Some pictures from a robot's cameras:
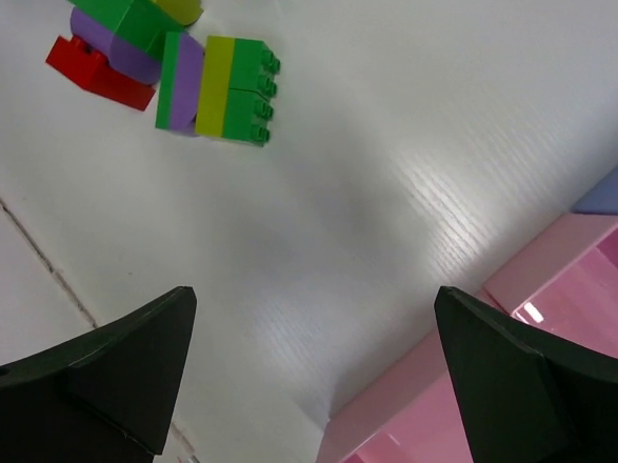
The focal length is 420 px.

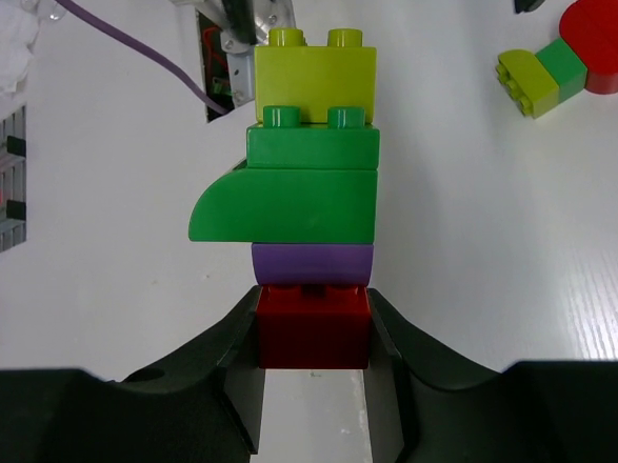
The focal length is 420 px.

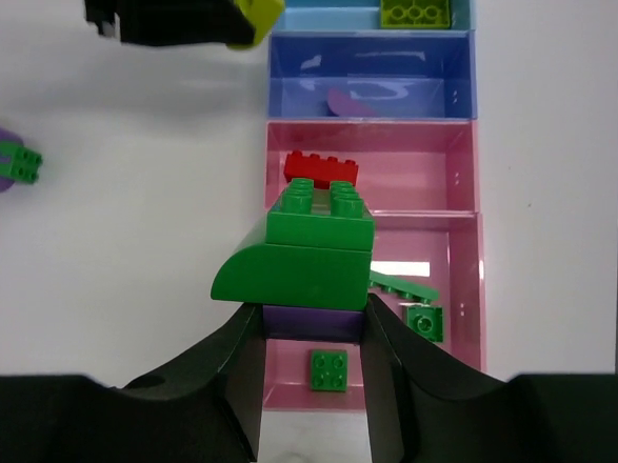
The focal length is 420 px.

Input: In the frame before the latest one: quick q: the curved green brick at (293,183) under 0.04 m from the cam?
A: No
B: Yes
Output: A: No
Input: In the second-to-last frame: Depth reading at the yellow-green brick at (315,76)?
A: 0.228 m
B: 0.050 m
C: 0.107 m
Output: C: 0.107 m
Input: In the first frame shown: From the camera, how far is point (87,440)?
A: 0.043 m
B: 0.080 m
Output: B: 0.080 m
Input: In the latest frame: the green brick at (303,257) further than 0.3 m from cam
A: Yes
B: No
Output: B: No
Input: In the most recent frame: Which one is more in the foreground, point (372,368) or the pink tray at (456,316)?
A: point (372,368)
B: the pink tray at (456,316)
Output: A: point (372,368)
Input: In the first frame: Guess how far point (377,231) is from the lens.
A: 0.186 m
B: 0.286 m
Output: B: 0.286 m
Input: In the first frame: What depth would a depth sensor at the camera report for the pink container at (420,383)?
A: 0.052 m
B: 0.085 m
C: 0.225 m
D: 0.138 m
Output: C: 0.225 m
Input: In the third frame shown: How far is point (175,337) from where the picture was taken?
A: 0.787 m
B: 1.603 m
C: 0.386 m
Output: C: 0.386 m
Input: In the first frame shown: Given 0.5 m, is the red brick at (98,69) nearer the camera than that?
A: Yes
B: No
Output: A: Yes
